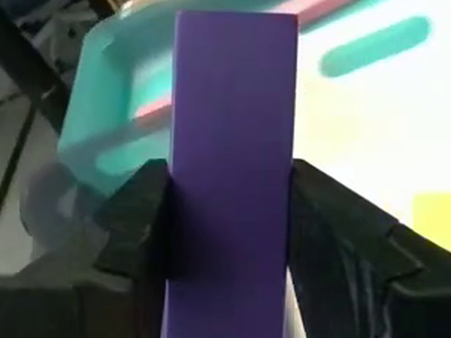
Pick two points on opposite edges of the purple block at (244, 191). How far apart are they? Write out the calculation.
Physical size ≈ 2.3 cm
Opposite edges: (170, 188), (288, 193)
Size in the image = sqrt((288 - 170)^2 + (193 - 188)^2) = 118 px
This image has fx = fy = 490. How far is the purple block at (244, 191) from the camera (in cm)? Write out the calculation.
Depth = focal length * physical size / size in the image = 490 * 2.3 / 118 = 9.6 cm
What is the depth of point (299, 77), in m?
0.25
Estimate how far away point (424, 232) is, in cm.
18.9
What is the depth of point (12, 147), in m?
2.31
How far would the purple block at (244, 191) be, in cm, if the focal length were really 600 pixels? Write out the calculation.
Depth = focal length * physical size / size in the image = 600 * 2.3 / 118 = 11.7 cm
